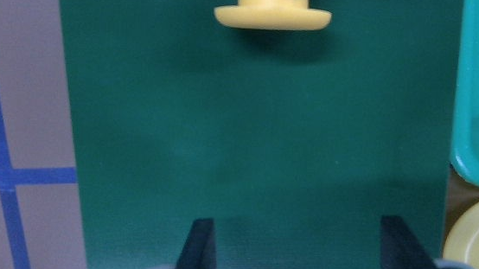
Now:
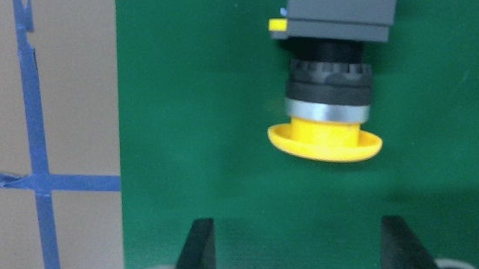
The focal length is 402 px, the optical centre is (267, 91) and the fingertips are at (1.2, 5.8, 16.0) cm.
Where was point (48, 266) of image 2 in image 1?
[18, 266]
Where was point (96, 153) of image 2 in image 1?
[59, 145]
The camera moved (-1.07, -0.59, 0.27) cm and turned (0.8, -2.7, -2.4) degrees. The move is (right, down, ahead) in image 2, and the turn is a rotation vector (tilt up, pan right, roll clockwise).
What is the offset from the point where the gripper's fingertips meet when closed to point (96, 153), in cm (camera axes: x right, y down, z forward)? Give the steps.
Same point in image 1: (59, 145)
Lens distortion: small
Without the rotation = (59, 145) rotated by (-0.8, 2.7, 2.4) degrees = (80, 141)
Shift in x = 80 - 96 = -16 px
Pixels from centre = 80 - 267 = -187 px
Depth = (focal length · move right - pixels from centre · move ahead) / shift = (402 · (-1.07) - (-187) · 0.27) / (-16) = (-430.14 - (-50.49)) / (-16) = -379.65 / (-16) = 23.7 cm
Right of the camera = (x - centre x) · depth / focal length = (96 - 267) · 23.7 / 402 = -10.1 cm
Down from the camera = (y - centre y) · depth / focal length = (153 - 91) · 23.7 / 402 = 3.7 cm
From the fingertips = (right, down, depth) - fingertips = (-10.1, 3.7, 23.7) - (1.2, 5.8, 16.0) = (-11.3, -2.1, 7.7) cm
Is that point where the fingertips would close? no
